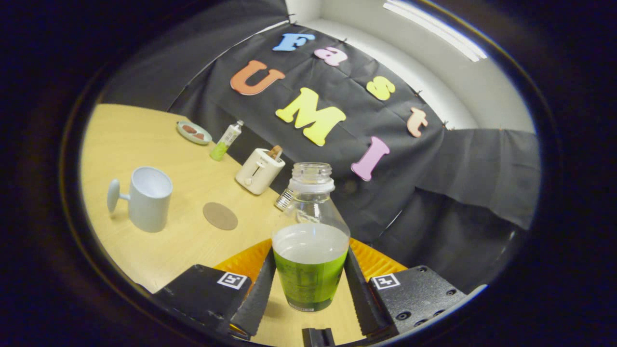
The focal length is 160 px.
Q: So how far away from us is the small green bottle at x=225, y=140 in this picture?
A: about 54.2 cm
Q: Where along the depth axis is the orange mat at x=246, y=262, counting from the camera?
A: about 9.0 cm
Q: farther from camera: the cream toaster at x=259, y=170 or the round brown coaster at x=220, y=215?
A: the cream toaster
Q: Work out how far the small ribbed jar at x=284, y=199 is from the camera's viewpoint.
A: about 58.1 cm
Q: How much distance lies between the round brown coaster at x=220, y=215 and the cream toaster at x=259, y=170, point to point?
A: about 25.1 cm
